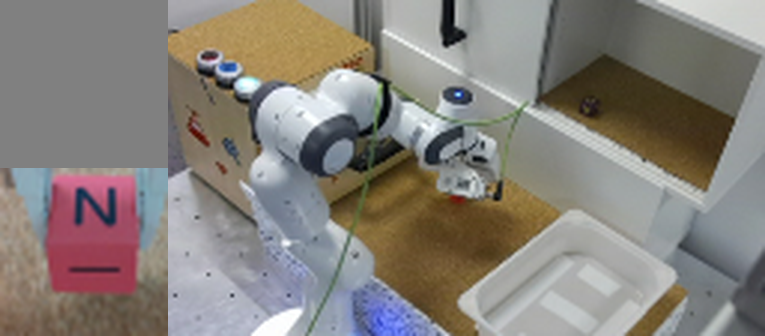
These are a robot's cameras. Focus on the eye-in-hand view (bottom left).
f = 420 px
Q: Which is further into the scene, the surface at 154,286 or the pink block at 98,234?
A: the surface at 154,286
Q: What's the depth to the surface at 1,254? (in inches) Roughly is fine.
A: 9 inches
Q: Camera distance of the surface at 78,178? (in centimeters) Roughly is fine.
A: 19 centimeters
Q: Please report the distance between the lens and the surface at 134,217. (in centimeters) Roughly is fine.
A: 17 centimeters
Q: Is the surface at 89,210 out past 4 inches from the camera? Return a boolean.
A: true
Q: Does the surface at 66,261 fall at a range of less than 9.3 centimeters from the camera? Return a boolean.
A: false
